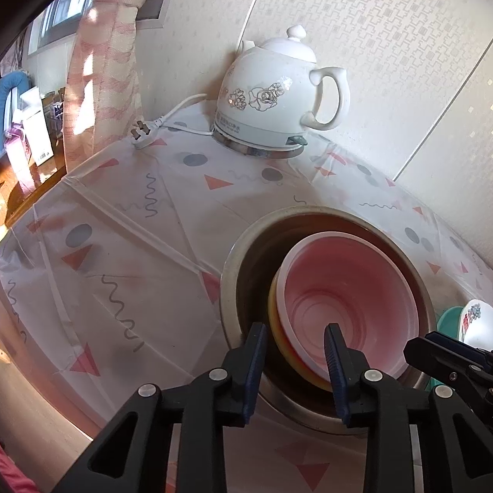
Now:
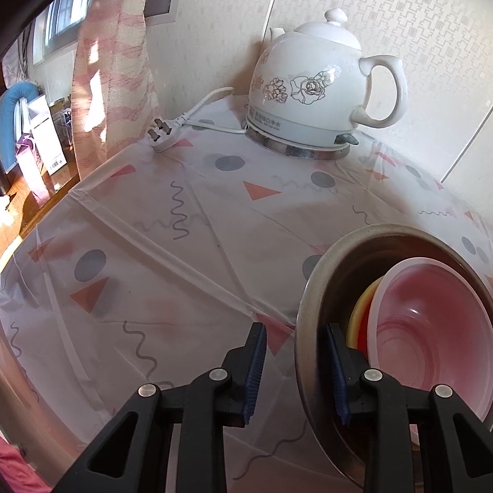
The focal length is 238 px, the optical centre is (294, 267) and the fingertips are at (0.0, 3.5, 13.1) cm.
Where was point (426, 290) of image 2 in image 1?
[347, 262]
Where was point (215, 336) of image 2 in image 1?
[169, 287]
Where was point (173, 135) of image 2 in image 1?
[151, 135]
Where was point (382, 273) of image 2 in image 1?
[294, 244]
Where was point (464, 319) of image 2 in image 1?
[387, 290]
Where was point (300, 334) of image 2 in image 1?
[223, 284]
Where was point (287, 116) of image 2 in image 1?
[245, 121]
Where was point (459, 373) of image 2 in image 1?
[381, 334]
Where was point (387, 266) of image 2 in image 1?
[300, 238]
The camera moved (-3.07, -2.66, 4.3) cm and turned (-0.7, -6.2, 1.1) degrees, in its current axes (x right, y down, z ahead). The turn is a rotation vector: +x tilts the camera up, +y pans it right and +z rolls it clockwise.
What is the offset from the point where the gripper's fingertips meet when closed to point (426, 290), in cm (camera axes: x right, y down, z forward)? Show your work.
Same point in image 1: (347, 262)
Lens distortion: too large to triangulate
Depth ~ 14.7 cm
Right of the camera ~ 9.2 cm
Down from the camera ~ 1.6 cm
Offset = (right, down, depth) - fingertips = (9.2, 1.6, 14.7) - (0.0, 3.5, 13.1) = (9.2, -1.9, 1.6) cm
Would closing now pinch that exact spot? no
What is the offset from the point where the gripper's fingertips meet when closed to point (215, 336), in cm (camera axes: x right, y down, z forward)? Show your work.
Same point in image 1: (169, 287)
Lens distortion: large, but it mostly cancels out here
With the camera's turn undone = (169, 287) rotated by (0.7, 6.2, -1.1) degrees = (201, 285)
Shift in y = 285 - 336 = -51 px
Pixels from centre = 285 - 267 = 18 px
Depth = (focal length * move down - pixels from centre * move ahead) / shift = (238 * (-2.66) - 18 * 4.3) / (-51) = (-633.08 - 77.4) / (-51) = -710.48 / (-51) = 13.9 cm
Right of the camera ~ -4.9 cm
Down from the camera ~ 4.3 cm
Offset = (right, down, depth) - fingertips = (-4.9, 4.3, 13.9) - (0.0, 3.5, 13.1) = (-4.9, 0.8, 0.8) cm
Would closing now pinch that exact spot? maybe
